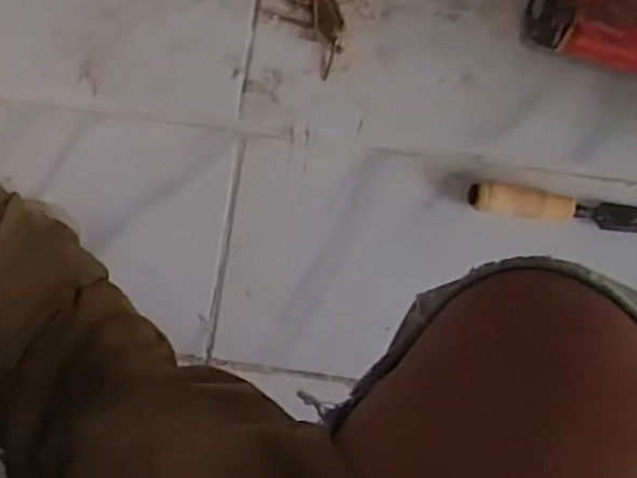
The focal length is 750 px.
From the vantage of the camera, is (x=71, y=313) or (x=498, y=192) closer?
(x=71, y=313)

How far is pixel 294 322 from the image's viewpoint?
2.018 ft

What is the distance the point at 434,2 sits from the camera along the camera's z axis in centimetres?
63.3

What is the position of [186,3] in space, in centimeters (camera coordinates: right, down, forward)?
(-11.1, -19.9, 63.2)

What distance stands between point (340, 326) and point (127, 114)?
0.820 ft

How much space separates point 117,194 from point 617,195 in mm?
418

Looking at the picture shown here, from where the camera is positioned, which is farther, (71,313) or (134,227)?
(134,227)

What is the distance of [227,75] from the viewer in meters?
0.625

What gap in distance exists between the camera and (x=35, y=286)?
333 mm

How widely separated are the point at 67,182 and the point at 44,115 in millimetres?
62

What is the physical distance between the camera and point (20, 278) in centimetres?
33.2

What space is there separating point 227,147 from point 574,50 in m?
0.297

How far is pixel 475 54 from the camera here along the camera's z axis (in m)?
0.619

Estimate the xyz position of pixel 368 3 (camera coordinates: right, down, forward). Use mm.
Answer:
(42, -198, 633)

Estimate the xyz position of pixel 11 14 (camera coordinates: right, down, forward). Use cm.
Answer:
(-26.3, -19.2, 63.6)

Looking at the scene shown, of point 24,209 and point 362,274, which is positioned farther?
point 362,274

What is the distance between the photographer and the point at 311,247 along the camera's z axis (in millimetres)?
624

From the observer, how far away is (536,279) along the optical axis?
9.99 inches

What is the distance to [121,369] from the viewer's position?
34.2 centimetres

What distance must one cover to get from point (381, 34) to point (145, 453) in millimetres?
447

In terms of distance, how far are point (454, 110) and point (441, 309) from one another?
369mm
